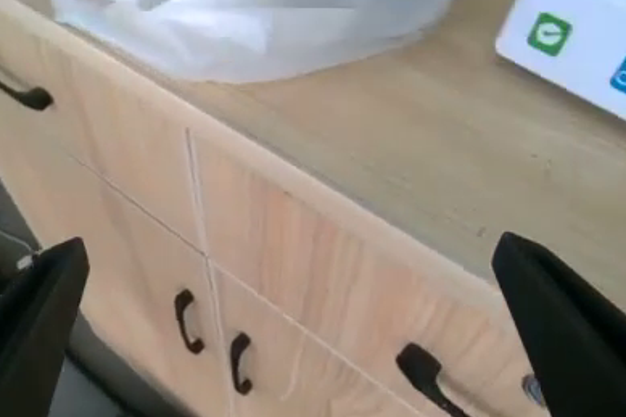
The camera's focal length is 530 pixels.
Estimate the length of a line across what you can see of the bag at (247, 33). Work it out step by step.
Real size ≈ 18.3 cm
Endpoints: (92, 33), (420, 33)
Apparent size = 420 − 92 = 328 px
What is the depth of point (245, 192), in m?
0.294
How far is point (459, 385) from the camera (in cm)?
28.2
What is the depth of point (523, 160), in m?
0.254
